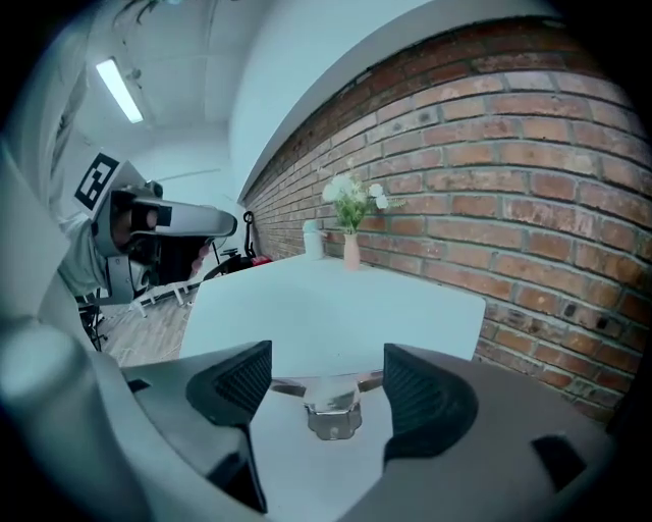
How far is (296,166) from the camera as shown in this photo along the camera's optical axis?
0.793 metres

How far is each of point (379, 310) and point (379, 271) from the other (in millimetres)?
219

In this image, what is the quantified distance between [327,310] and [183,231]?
289 millimetres

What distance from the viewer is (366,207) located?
0.402m

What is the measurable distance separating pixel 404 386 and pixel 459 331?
25.4 centimetres

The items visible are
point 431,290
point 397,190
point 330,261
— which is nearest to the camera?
point 431,290

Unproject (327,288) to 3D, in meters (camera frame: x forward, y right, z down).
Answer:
(0.434, 0.002, 0.061)

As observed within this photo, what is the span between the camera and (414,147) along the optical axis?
1.028ft

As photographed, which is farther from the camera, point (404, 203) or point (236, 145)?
point (236, 145)

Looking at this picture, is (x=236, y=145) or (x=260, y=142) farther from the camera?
(x=236, y=145)

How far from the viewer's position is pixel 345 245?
0.527 m

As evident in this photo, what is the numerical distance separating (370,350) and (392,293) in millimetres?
194

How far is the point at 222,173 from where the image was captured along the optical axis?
215.5 cm

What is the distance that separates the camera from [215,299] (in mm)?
413

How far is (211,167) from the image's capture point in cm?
203.9

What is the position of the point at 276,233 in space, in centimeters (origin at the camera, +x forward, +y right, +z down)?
(136.2, -46.1, -29.9)

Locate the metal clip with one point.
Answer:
[331,403]

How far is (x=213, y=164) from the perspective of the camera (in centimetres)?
204.0
